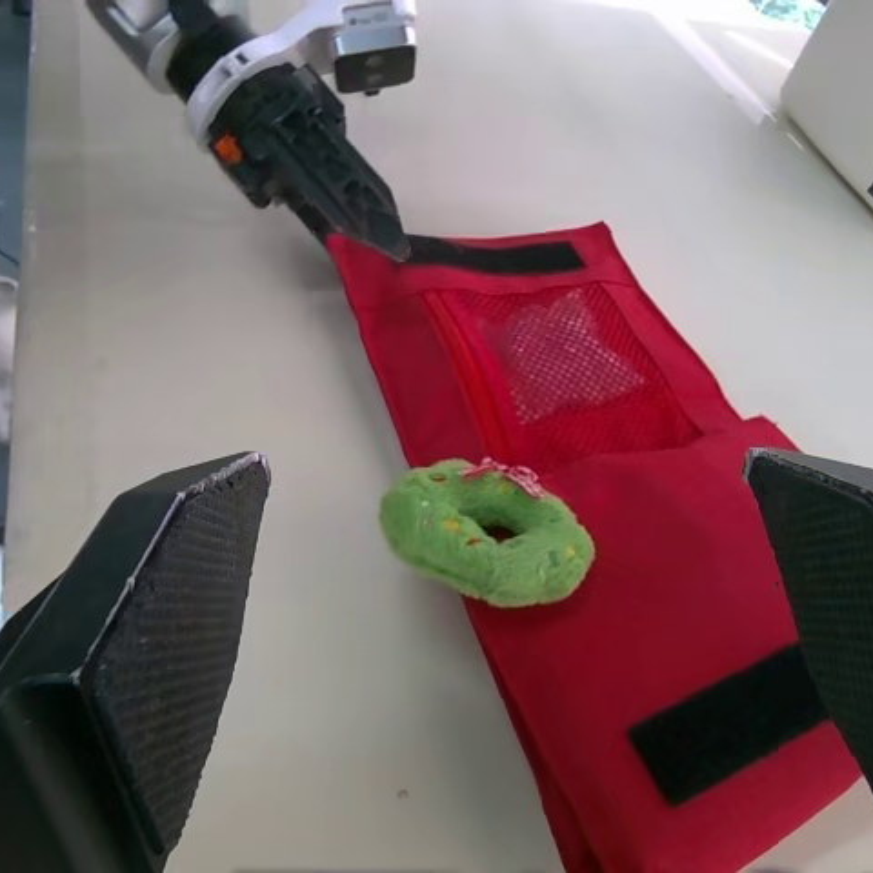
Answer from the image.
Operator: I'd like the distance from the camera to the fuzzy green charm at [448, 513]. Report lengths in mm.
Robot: 264 mm.
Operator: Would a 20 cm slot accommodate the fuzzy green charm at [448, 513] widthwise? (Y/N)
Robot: Y.
